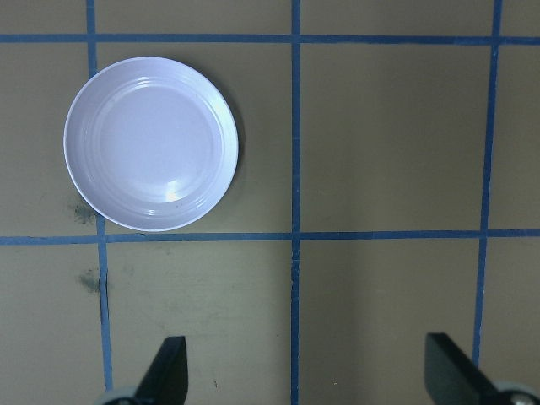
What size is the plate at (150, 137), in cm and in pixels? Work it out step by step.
Real size ~ 19.9 cm
Edges: (150, 56), (150, 230)
Size in pixels = 230 - 56 = 174 px
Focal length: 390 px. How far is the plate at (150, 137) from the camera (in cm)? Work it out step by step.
Distance = focal length * real size / size in pixels = 390 * 19.9 / 174 = 44.6 cm
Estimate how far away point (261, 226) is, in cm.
48.7
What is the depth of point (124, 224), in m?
0.455
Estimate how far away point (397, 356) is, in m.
0.510
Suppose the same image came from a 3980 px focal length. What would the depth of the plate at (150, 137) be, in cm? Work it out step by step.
Distance = focal length * real size / size in pixels = 3980 * 19.9 / 174 = 455.2 cm
